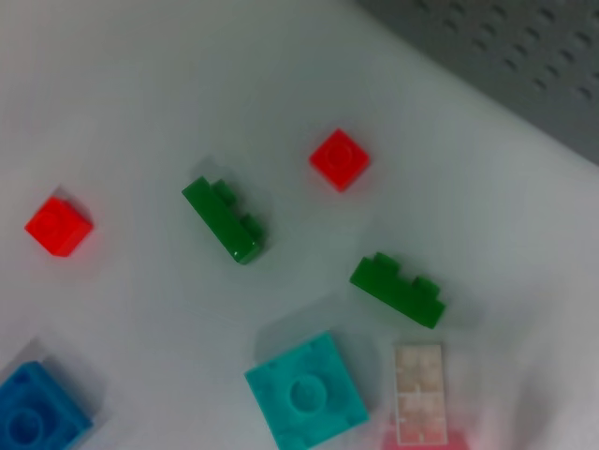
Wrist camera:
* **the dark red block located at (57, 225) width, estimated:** 0.7 inches
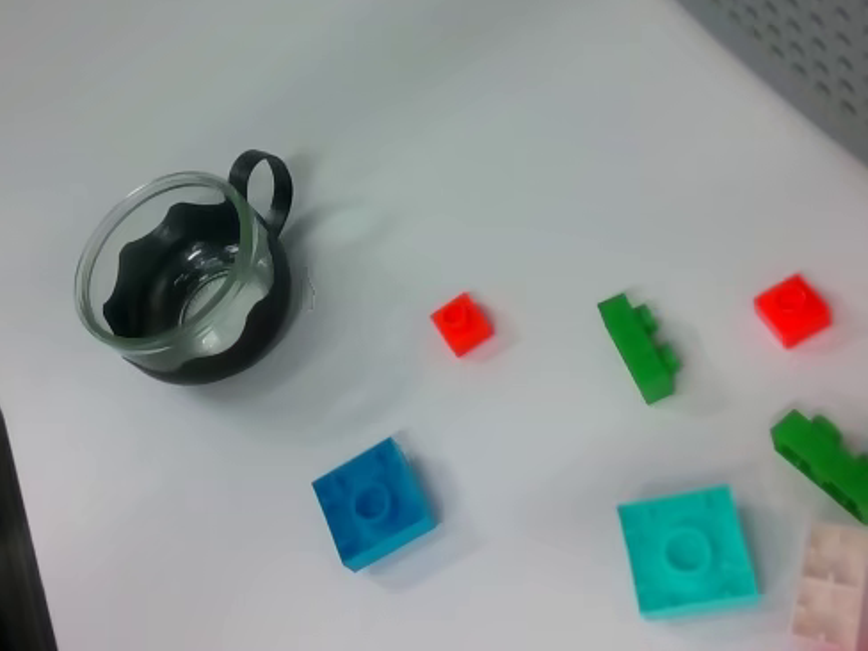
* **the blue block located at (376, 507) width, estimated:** 1.3 inches
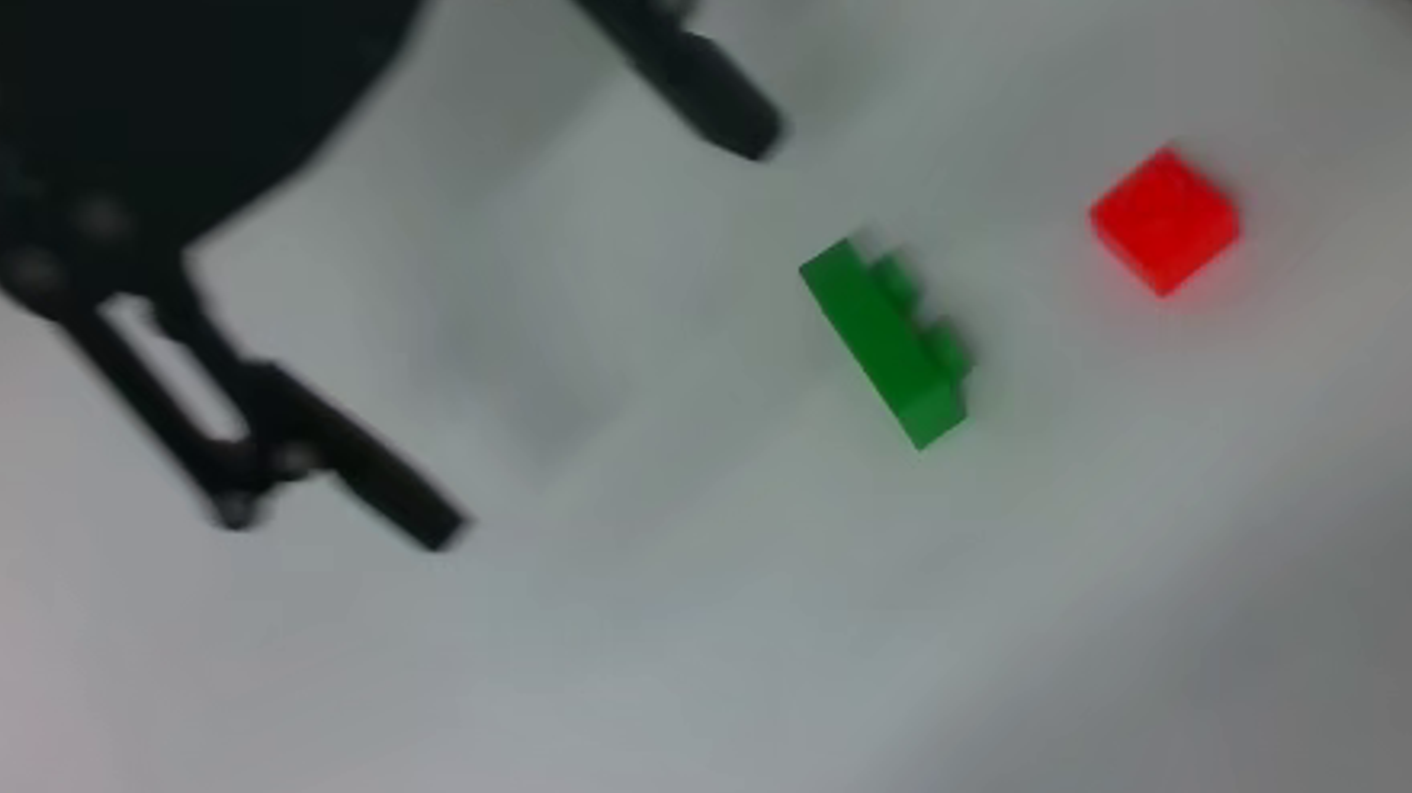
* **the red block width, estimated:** 0.7 inches
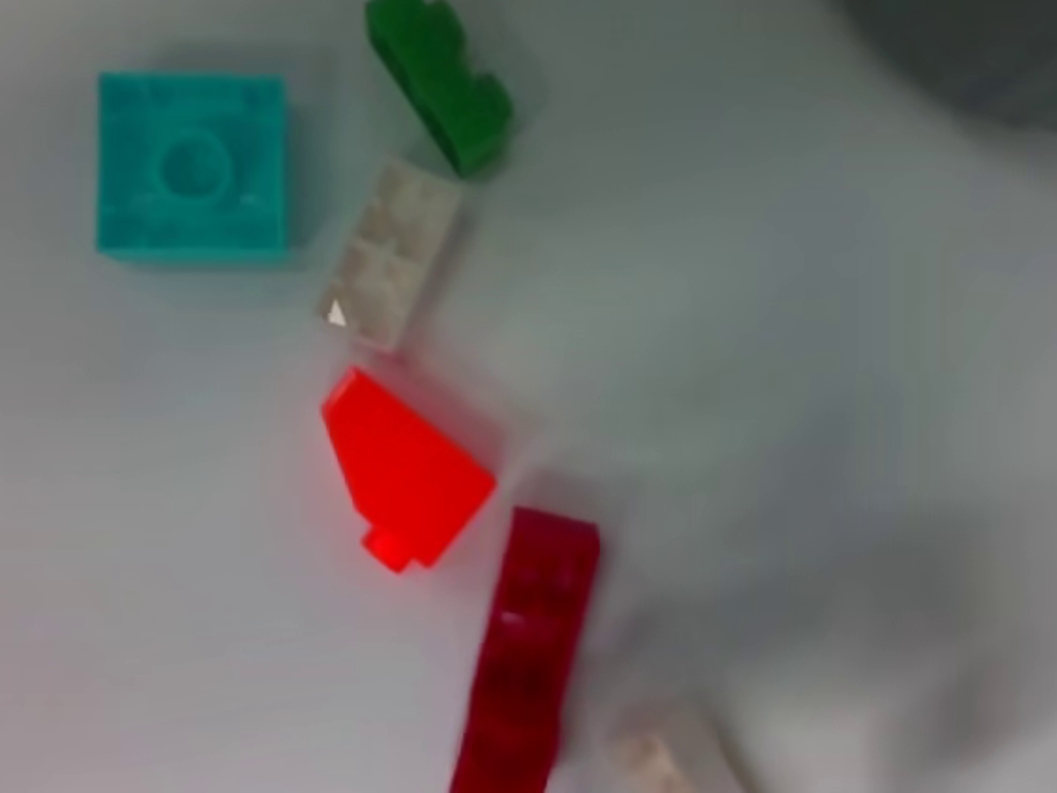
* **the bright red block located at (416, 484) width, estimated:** 0.7 inches
